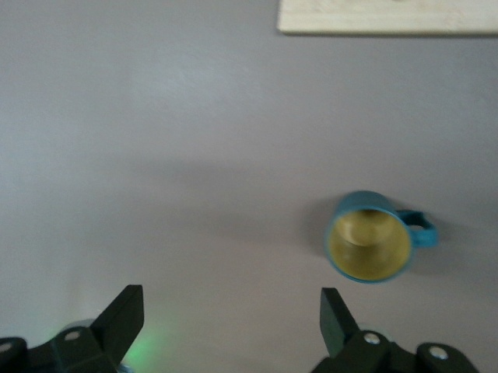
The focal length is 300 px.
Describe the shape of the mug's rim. The mug's rim is round.
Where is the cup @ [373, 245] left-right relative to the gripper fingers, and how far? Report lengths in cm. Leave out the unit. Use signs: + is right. 16.1
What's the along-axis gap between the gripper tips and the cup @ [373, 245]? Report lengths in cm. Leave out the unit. 20.7
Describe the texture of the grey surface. The grey surface looks smooth and plain, with a soft sheen.
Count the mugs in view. There is one mug.
